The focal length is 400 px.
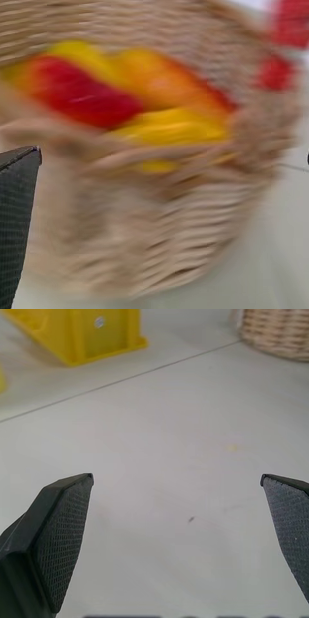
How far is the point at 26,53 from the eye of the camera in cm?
26.8

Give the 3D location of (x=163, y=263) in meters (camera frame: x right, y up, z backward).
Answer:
(0.004, -0.050, -0.182)

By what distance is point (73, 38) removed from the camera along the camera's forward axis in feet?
0.95

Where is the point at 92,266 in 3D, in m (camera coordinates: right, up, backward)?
(-0.027, -0.048, -0.171)

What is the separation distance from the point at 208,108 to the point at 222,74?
0.130 feet

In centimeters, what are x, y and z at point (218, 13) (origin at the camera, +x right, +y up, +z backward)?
(4.6, 10.2, -28.4)

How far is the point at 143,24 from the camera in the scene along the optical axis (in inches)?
11.78

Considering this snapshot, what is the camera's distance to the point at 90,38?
29.4 cm

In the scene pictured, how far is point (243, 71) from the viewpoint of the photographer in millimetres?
285

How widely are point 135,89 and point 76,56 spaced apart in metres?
0.05

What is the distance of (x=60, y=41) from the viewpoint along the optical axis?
0.28 meters

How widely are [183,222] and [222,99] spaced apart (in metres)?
0.14

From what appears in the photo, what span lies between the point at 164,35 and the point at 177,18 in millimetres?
16

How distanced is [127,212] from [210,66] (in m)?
0.18

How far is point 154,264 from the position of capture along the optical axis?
17.9 centimetres

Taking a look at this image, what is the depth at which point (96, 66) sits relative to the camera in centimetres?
26.9

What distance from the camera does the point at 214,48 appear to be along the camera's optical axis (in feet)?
0.97
